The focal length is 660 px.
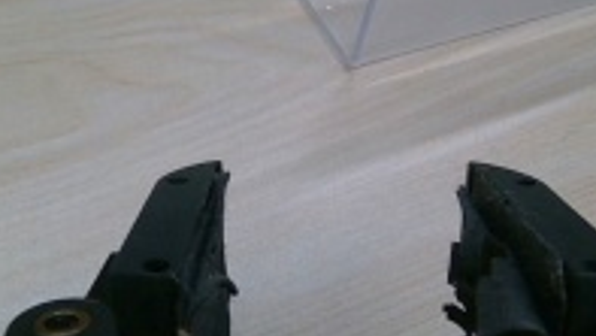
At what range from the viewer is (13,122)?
17.7cm

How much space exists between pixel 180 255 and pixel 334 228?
0.322ft

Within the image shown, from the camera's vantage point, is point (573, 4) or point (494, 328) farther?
point (573, 4)

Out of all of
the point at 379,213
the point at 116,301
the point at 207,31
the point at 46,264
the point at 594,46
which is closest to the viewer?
the point at 116,301

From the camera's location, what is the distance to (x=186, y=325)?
74 mm

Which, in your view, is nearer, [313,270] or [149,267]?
[149,267]

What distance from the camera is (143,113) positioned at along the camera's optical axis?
185 mm

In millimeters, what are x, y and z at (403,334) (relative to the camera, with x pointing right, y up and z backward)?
(26, -40, -158)

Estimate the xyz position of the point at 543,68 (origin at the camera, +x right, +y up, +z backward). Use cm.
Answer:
(8.1, 3.3, -21.9)

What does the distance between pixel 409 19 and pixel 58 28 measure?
106mm

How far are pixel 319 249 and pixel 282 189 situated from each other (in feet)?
0.07

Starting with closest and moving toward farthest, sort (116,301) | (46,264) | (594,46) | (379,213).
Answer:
1. (116,301)
2. (46,264)
3. (379,213)
4. (594,46)

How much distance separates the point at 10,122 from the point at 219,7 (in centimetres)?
7.5

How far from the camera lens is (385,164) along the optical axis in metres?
0.19

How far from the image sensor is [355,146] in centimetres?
18.9

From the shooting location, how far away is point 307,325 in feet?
0.51

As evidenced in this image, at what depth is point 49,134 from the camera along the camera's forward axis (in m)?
0.18

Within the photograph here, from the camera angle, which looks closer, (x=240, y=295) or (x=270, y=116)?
(x=240, y=295)

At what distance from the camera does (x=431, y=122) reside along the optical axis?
199mm

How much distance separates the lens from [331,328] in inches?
6.16

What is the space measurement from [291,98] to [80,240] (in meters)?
0.07

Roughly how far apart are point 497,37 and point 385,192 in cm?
7.9

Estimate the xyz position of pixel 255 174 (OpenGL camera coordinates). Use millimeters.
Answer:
(-12, -2, -179)
